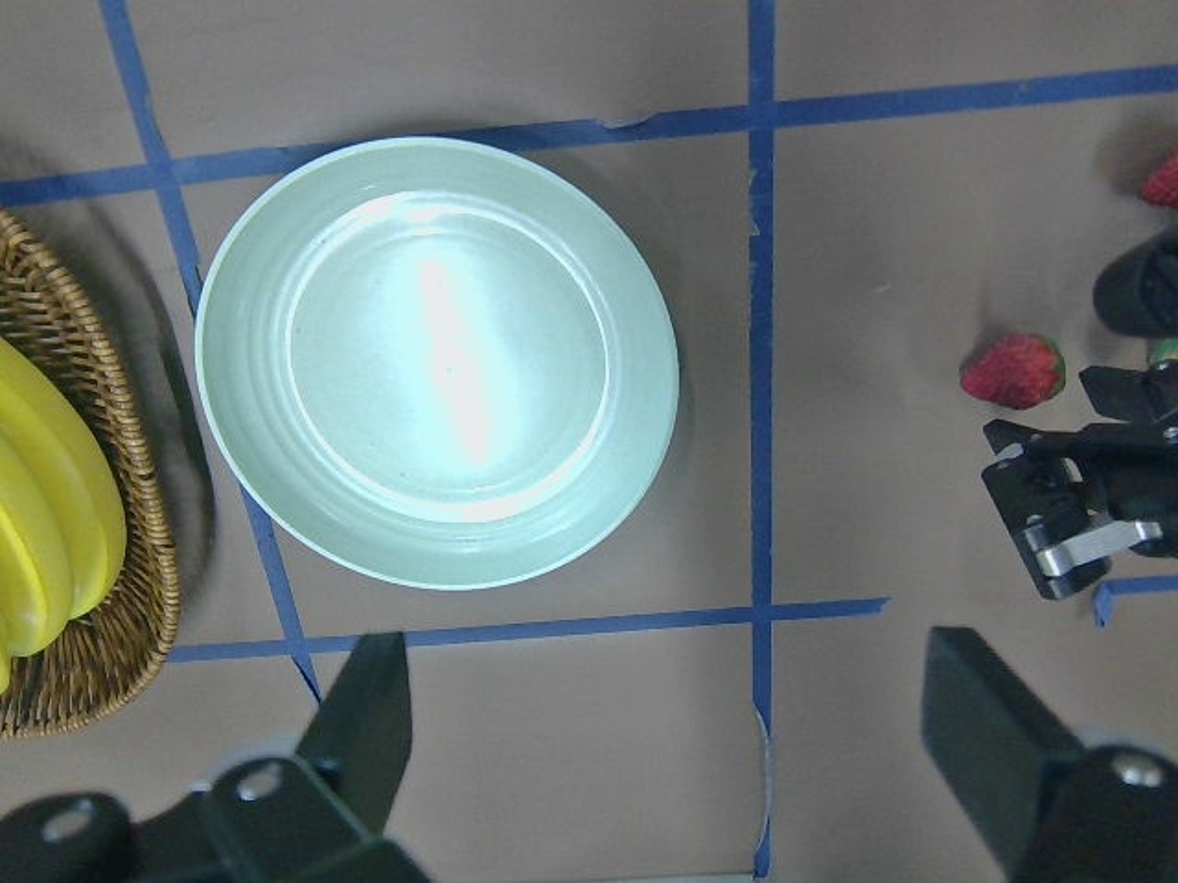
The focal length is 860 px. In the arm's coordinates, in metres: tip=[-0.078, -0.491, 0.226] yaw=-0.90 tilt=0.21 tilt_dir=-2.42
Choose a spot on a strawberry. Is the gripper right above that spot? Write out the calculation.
Strawberry: pixel (1016, 376)
Spot straight below the gripper: (635, 326)
Gap right in the image ≈ 0.153 m
Gap up in the image ≈ -0.021 m
Image right, in the arm's axes = (cos(yaw), sin(yaw)) = (cos(-0.90), sin(-0.90)) = (0.622, -0.783)
Image up, in the arm's axes = (-sin(yaw), cos(yaw)) = (0.783, 0.622)
Move = gap right × image right + gap up × image up = 0.153 × (0.622, -0.783) + (-0.021) × (0.783, 0.622) = (0.079, -0.133) m
Target = tip + move = (-0.078, -0.491) + (0.079, -0.133) = (0.001, -0.624) m
Length of the move = √(0.079² + (-0.133)²) = 0.155 m
Lined up (within 0.02 m)? 0.155 ≥ 0.02, so no
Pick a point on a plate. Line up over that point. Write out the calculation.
Plate: pixel (438, 366)
Spot straight below the gripper: (635, 326)
Gap right in the image ≈ -0.085 m
Gap up in the image ≈ -0.020 m
Image right, in the arm's axes = (cos(yaw), sin(yaw)) = (cos(-0.90), sin(-0.90)) = (0.622, -0.783)
Image up, in the arm's axes = (-sin(yaw), cos(yaw)) = (0.783, 0.622)
Move = gap right × image right + gap up × image up = -0.085 × (0.622, -0.783) + (-0.020) × (0.783, 0.622) = (-0.069, 0.054) m
Target = tip + move = (-0.078, -0.491) + (-0.069, 0.054) = (-0.147, -0.437) m
Length of the move = √((-0.069)² + 0.054²) = 0.088 m
Lined up to begin with (within 0.02 m)? 0.088 ≥ 0.02, so no
